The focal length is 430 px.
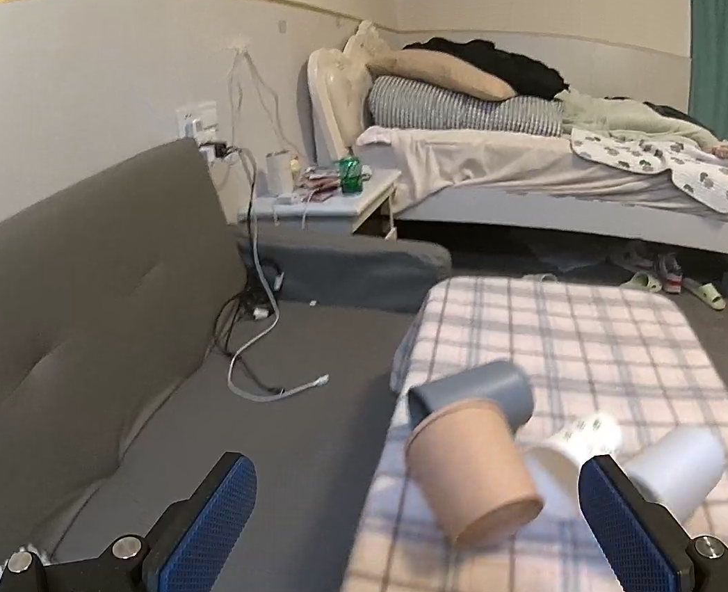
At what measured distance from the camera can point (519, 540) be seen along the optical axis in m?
0.278

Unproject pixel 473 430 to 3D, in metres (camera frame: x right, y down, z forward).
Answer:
(0.078, 0.096, 0.290)

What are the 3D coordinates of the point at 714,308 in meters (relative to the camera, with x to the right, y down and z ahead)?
(1.474, 0.012, 1.370)

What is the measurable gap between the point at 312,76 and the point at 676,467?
1645mm

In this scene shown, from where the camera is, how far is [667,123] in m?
1.551

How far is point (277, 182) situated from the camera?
4.425 feet

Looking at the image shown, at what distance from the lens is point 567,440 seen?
28.4 centimetres

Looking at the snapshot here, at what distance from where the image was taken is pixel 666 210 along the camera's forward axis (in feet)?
4.331

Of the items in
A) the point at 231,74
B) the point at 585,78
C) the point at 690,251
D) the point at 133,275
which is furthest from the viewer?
the point at 585,78

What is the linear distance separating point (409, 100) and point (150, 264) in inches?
52.88

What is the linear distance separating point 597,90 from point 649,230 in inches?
65.91

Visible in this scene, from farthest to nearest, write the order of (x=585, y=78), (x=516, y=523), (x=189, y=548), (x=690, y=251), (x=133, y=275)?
(x=585, y=78)
(x=690, y=251)
(x=133, y=275)
(x=516, y=523)
(x=189, y=548)

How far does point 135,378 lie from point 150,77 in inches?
27.78

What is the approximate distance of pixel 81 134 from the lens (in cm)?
70.8

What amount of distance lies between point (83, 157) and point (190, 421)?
588 mm

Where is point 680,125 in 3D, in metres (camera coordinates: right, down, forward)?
(1.460, -0.872, 1.514)

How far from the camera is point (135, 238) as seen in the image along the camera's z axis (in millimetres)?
755

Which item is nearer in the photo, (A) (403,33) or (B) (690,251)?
(B) (690,251)

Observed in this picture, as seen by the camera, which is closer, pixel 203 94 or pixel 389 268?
pixel 389 268

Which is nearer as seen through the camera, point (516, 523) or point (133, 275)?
point (516, 523)

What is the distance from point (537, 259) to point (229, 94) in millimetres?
1460

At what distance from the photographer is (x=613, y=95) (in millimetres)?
2404

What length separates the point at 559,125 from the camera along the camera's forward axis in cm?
155.7
